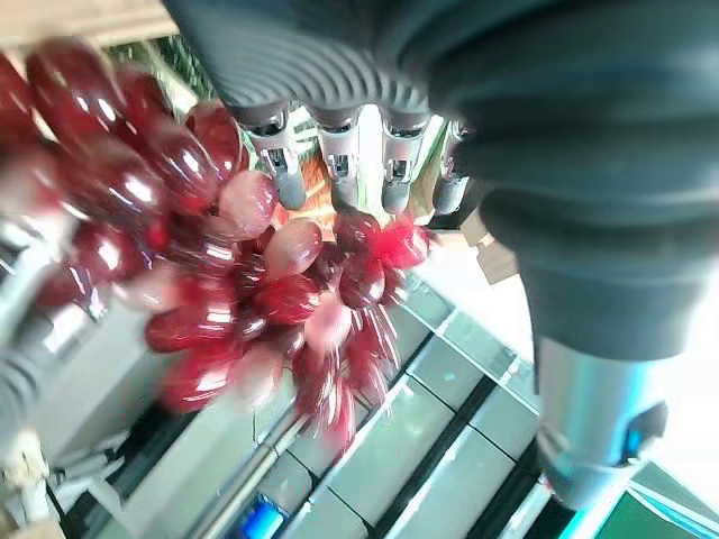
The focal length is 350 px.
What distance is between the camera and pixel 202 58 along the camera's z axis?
0.239ft

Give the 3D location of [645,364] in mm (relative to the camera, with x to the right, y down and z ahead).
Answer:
(50, 13, 63)

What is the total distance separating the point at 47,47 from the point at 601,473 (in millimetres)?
207

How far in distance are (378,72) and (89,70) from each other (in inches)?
4.09

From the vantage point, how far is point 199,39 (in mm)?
66

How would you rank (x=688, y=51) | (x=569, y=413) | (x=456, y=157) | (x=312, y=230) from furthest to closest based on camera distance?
(x=312, y=230), (x=569, y=413), (x=456, y=157), (x=688, y=51)

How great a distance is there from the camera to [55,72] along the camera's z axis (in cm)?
10.6

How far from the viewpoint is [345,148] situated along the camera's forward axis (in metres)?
0.133

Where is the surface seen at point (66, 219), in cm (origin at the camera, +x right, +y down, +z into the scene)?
(-9.9, -2.3, 11.6)

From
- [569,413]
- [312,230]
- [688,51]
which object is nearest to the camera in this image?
[688,51]

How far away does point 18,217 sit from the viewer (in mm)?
110

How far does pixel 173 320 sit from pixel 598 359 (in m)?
0.139

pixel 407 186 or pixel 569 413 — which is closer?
pixel 569 413

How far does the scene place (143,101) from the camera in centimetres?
11.8

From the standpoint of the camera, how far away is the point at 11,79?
0.108 metres

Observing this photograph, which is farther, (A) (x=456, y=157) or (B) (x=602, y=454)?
(B) (x=602, y=454)

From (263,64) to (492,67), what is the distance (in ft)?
0.157

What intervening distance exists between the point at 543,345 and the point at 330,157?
101 millimetres

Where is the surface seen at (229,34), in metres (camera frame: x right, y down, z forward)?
(-0.025, -0.046, 0.063)

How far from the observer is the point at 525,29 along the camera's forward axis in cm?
4.0

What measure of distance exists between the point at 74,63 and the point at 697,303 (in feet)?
0.550

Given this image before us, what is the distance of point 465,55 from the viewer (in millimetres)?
46

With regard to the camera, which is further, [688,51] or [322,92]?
[322,92]
